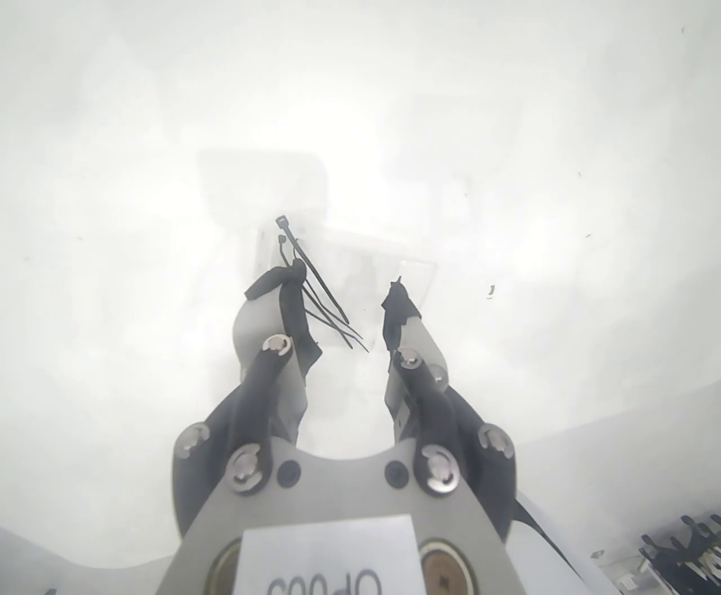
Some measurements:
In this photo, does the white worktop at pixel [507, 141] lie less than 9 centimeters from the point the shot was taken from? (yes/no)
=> No
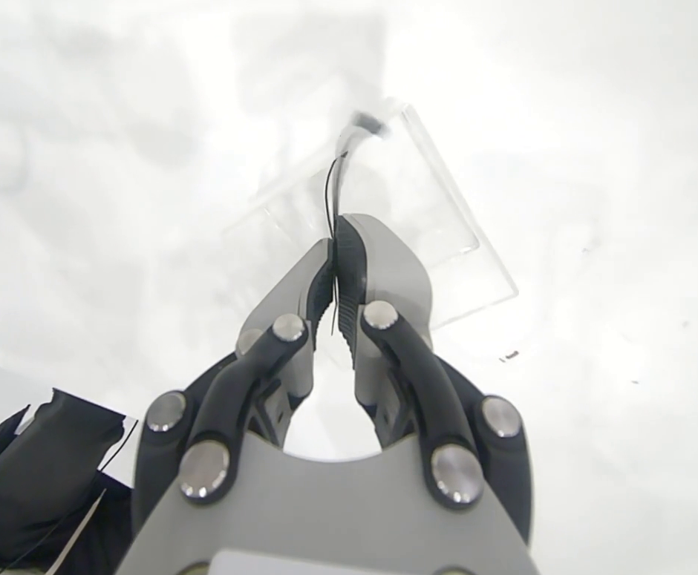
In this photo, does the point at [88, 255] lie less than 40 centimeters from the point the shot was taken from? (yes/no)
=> Yes
